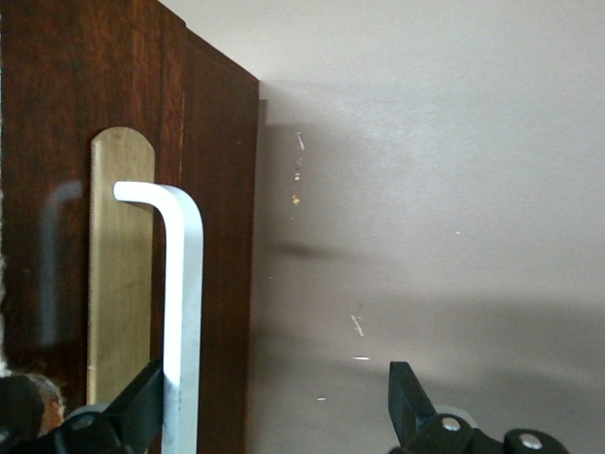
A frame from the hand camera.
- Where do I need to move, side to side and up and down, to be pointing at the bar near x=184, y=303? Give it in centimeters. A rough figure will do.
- 3 centimetres to the left and 4 centimetres up.
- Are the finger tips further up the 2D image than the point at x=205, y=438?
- Yes.
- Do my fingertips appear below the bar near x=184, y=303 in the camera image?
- Yes.
